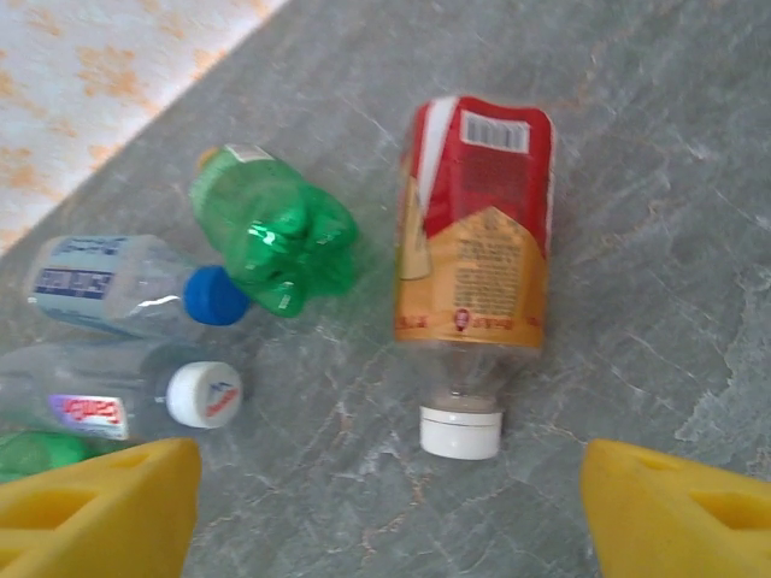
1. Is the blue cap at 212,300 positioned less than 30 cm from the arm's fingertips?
Yes
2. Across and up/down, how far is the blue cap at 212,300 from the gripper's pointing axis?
Left by 9.1 cm, down by 4.0 cm
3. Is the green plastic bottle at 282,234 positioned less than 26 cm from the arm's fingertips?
Yes
